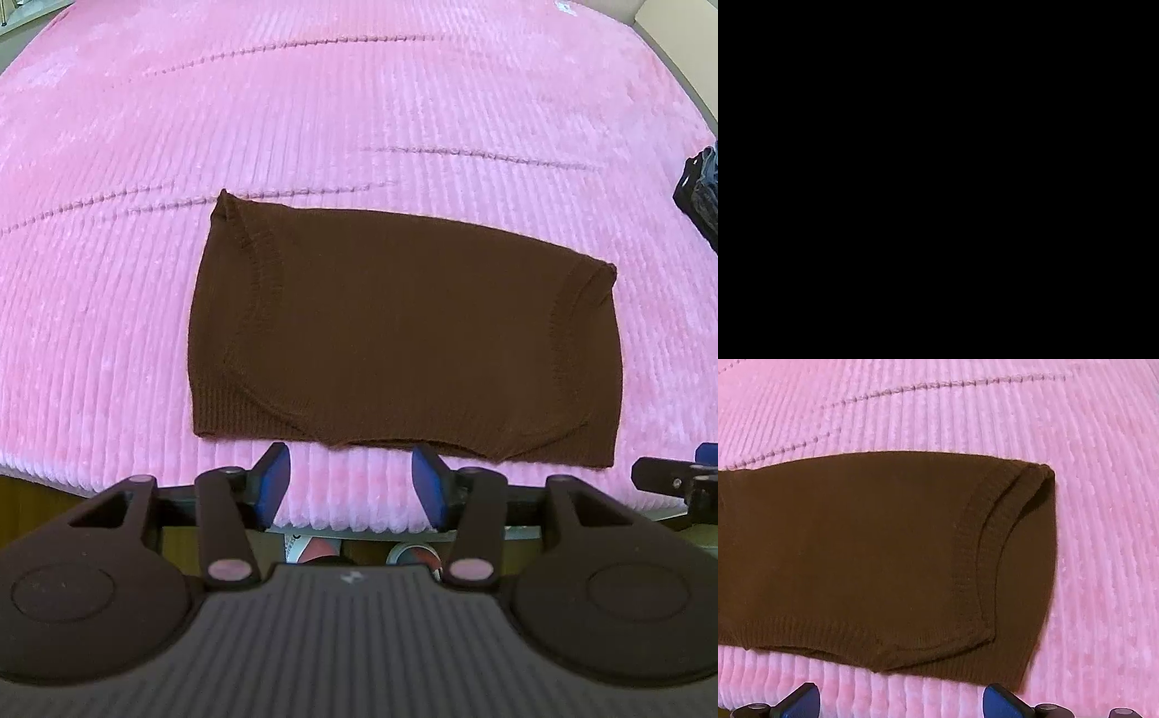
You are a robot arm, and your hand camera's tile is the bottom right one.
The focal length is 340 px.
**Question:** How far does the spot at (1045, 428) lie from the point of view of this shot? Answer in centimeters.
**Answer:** Depth: 41.0 centimeters.

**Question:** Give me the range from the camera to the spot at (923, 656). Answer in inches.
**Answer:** It's 11.8 inches away.

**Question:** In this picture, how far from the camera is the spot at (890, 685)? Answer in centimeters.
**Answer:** Estimated at 29.5 centimeters.

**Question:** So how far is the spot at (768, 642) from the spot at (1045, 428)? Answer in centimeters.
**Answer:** 41.2 centimeters or so.

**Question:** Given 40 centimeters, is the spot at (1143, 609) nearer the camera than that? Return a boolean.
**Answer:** true

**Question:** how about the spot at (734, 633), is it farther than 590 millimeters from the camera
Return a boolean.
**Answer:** false

